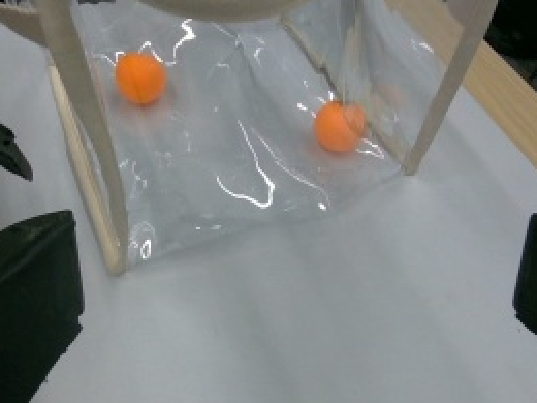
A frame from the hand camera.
- what depth is the bag at
Answer in mm.
= 387
- The small orange ball at pixel (139,73) — how wide is it in reality? Answer in mm.
= 36
- Please tell me the depth of the small orange ball at pixel (139,73) as seen from the camera. Answer in mm.
= 345
- how far away is the bag at pixel (255,91) from the small orange ball at pixel (139,73)
Answer in mm.
= 98
